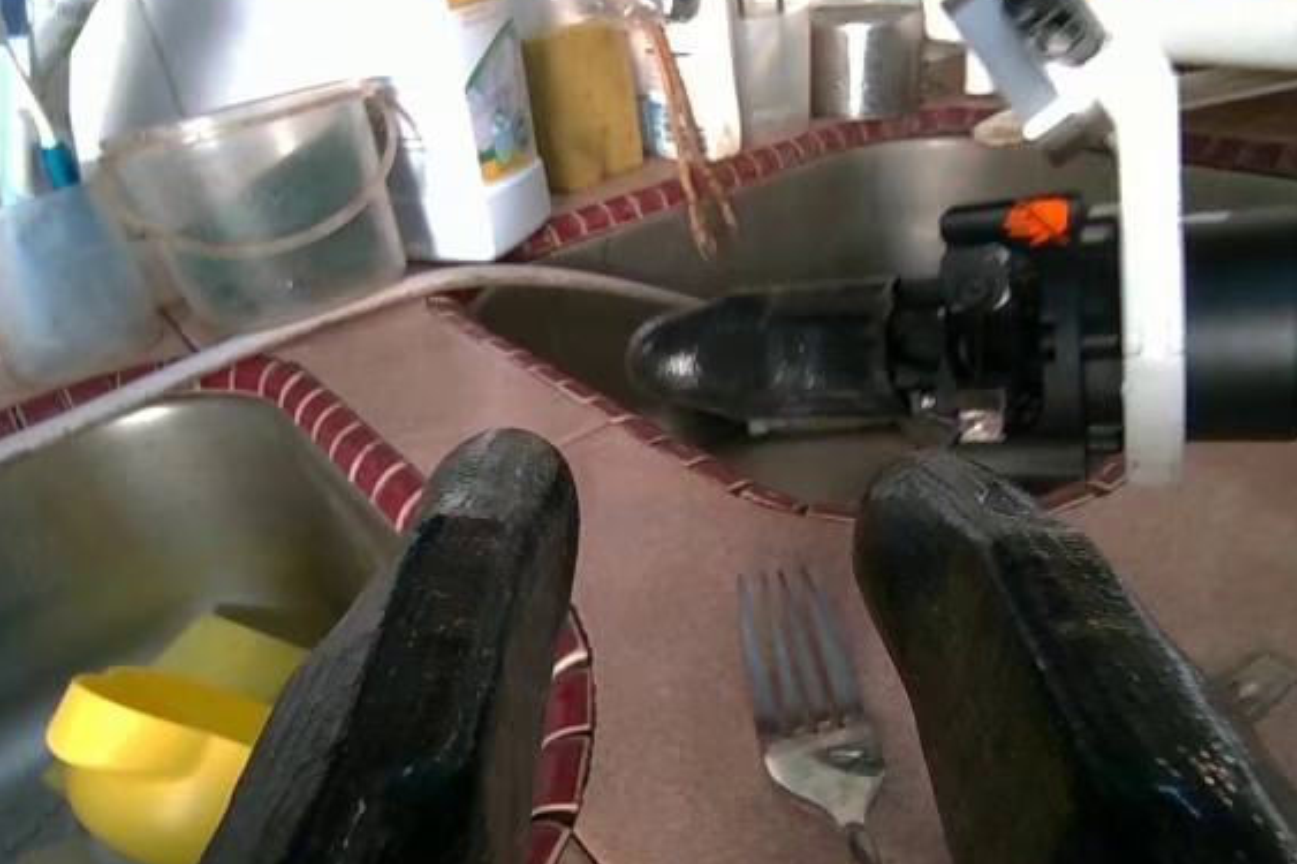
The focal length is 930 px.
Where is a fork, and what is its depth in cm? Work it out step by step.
Location: (816, 726)
Endpoints: (776, 780), (881, 755)
Apparent span = sqrt((881 - 776)^2 + (780 - 755)^2) = 108 px
Actual span ≈ 2.3 cm
Distance = focal length * actual span / apparent span = 930 * 2.3 / 108 = 19.8 cm
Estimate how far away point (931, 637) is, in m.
0.086
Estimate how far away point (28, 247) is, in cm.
38.1
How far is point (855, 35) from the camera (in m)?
0.625
